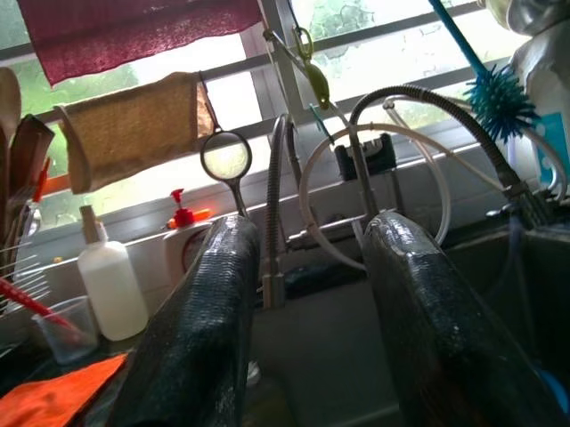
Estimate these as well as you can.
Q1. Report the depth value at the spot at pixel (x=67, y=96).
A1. 56.5 centimeters.

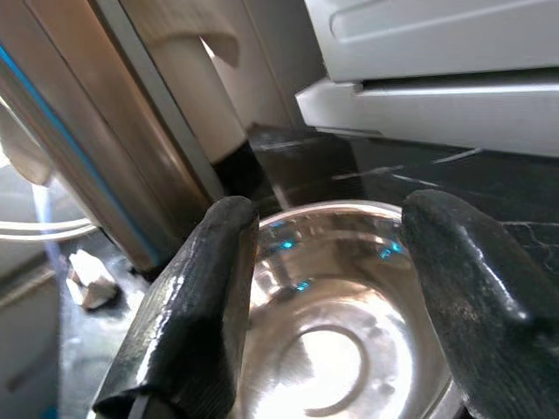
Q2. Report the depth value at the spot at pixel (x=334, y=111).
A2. 44.6 centimeters.

